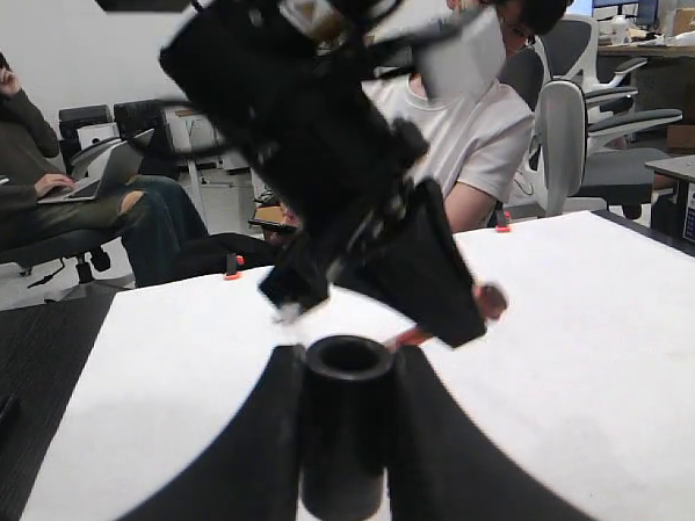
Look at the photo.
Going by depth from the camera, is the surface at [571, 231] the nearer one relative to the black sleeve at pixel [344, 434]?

no

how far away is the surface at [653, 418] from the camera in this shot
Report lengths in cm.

around 36.7cm

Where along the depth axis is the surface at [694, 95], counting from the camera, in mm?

around 3014mm

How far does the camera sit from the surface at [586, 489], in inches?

around 12.5in

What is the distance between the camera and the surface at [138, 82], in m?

around 3.617m

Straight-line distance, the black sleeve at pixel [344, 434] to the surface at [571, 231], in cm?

around 65.0cm

